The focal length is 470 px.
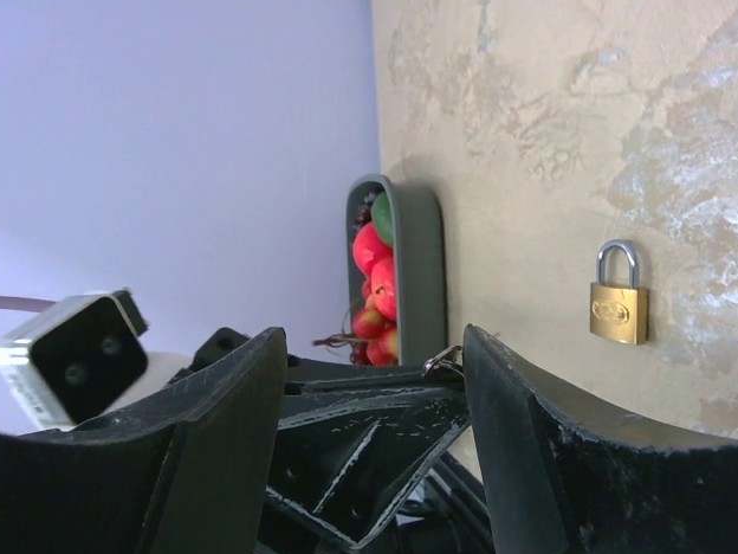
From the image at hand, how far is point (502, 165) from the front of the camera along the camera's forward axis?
388 mm

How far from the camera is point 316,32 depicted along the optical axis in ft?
2.426

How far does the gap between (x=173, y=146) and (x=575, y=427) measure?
0.735 m

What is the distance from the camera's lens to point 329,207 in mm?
754

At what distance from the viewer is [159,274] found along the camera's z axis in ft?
2.281

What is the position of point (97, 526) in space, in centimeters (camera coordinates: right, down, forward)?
(-3.3, 3.0, 5.6)

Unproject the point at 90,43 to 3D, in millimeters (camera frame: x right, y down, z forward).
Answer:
(-395, -331, 661)

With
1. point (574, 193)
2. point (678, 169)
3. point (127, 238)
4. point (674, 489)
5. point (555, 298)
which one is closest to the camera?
point (674, 489)

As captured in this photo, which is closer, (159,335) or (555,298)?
(555,298)

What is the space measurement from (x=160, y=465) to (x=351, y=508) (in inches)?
5.11

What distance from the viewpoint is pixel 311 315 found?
75.4cm

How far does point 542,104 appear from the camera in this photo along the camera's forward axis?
330 mm

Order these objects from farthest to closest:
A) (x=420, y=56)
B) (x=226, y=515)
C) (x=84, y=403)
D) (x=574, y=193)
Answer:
(x=420, y=56) → (x=574, y=193) → (x=84, y=403) → (x=226, y=515)

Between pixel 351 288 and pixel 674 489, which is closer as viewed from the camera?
pixel 674 489

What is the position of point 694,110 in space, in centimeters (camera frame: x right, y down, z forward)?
(15.5, -7.9, 21.7)

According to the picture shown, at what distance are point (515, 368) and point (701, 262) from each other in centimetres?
17.5

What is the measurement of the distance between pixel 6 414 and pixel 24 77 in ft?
1.484

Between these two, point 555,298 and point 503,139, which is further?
point 503,139

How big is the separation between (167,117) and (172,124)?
0.012 meters

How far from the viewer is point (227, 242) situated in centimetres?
71.8

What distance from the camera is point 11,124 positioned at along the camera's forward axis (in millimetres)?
641

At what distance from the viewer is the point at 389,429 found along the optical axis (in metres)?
0.163

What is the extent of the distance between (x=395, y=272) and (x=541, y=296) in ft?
0.562
